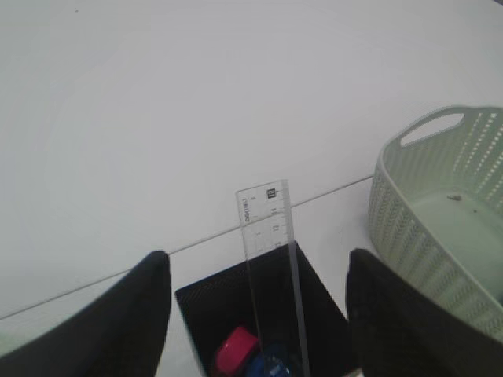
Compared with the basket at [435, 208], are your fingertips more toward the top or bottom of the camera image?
bottom
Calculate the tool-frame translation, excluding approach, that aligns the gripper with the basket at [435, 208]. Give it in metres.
0.168 metres right / 0.086 metres down
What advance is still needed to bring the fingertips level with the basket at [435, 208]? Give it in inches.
roughly 9.0 inches
